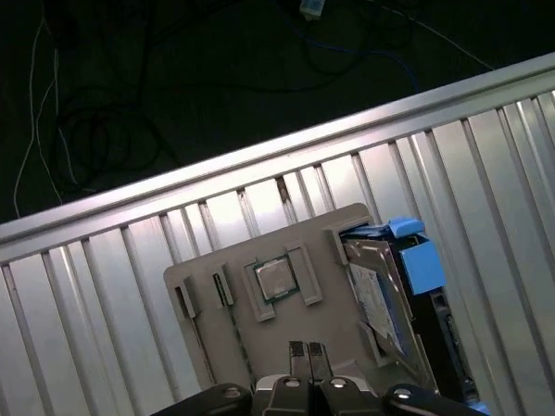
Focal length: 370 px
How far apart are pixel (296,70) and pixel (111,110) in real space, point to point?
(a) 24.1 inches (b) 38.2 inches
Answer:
a
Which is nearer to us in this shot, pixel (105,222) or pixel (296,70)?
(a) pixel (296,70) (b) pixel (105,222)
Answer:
b
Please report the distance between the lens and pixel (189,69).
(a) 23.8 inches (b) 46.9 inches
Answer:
b
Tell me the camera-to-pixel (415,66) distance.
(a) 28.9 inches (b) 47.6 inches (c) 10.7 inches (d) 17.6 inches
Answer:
b
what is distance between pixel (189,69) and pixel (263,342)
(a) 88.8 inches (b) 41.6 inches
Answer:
b
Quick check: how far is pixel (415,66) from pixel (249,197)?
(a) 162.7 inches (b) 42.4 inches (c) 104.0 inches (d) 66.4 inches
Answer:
b
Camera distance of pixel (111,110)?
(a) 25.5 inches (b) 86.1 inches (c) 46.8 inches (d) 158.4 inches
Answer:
c
